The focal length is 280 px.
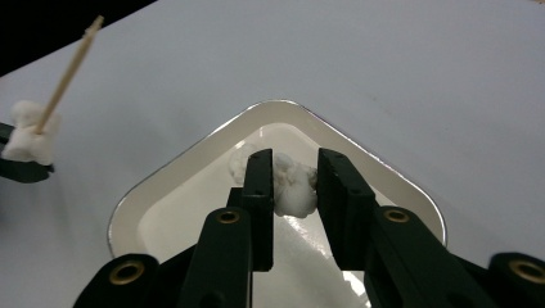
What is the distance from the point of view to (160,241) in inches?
6.85

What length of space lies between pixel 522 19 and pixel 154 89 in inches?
13.00

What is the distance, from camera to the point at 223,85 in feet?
0.86

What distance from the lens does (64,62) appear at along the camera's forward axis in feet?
1.19

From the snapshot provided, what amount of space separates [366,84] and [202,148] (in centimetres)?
13.7

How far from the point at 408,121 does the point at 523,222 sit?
0.08 m

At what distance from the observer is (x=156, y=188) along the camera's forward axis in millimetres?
189

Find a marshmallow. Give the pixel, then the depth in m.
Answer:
(292, 188), 0.090 m

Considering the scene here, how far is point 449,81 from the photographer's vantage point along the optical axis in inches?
8.08

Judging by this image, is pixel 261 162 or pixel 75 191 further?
pixel 75 191

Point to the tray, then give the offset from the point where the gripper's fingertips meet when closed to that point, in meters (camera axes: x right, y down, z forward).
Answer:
[193, 159], offset (-0.064, -0.002, 0.084)

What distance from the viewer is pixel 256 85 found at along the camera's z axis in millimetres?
251

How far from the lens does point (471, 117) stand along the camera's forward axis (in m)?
0.18

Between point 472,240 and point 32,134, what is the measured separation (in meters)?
0.22

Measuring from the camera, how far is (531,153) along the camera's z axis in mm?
160

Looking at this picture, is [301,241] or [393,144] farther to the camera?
[393,144]

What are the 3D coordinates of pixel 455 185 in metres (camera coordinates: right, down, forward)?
(0.105, 0.018, 0.158)

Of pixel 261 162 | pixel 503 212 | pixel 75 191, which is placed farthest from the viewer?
pixel 75 191

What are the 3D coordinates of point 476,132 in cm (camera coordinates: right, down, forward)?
(12.9, -1.3, 17.5)
